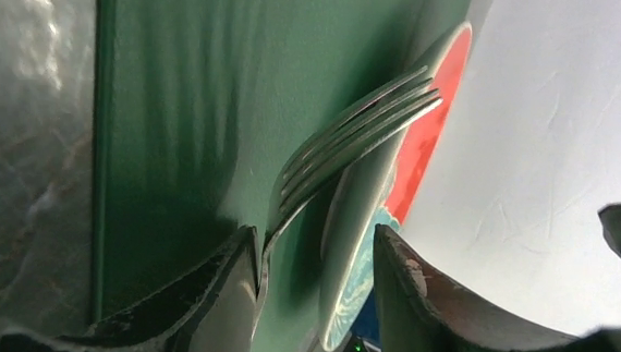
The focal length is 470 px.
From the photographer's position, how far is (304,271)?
255mm

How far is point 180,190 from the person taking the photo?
112mm

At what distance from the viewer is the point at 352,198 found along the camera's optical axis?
0.20 meters

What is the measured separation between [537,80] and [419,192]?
300mm

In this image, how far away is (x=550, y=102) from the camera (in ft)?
2.56

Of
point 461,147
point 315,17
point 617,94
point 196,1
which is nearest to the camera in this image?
point 196,1

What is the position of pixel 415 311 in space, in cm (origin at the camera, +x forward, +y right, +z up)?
(8.1, 1.8, -2.3)

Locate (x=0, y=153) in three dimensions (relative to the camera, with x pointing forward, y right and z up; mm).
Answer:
(66, -43, 3)

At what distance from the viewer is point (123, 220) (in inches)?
3.82

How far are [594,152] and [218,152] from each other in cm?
83.0

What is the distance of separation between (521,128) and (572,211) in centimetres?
17.9

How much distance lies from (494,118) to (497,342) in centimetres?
83.5

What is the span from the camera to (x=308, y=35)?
143 millimetres

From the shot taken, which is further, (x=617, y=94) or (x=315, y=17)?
(x=617, y=94)

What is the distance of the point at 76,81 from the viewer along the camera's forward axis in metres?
0.07

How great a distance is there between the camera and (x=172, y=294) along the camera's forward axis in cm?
8.9

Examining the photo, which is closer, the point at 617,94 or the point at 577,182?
the point at 617,94

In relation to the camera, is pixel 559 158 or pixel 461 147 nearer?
pixel 559 158

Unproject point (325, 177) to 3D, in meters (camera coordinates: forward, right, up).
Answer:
(0.143, 0.005, 0.000)

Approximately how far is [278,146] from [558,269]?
889 millimetres

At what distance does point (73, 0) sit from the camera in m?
0.07

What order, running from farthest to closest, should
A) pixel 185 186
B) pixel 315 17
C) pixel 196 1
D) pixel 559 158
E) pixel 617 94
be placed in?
1. pixel 559 158
2. pixel 617 94
3. pixel 315 17
4. pixel 185 186
5. pixel 196 1

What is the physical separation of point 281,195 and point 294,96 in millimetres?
33
